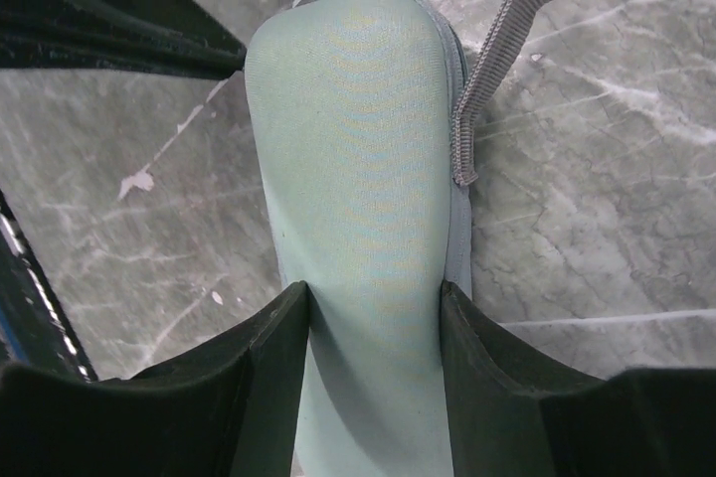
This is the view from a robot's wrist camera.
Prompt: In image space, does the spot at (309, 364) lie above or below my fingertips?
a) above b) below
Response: b

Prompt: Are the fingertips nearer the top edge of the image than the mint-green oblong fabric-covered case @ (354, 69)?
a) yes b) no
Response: b

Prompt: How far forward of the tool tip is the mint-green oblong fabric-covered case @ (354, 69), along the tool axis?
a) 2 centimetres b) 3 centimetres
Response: b

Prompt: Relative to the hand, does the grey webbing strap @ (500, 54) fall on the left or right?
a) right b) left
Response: a

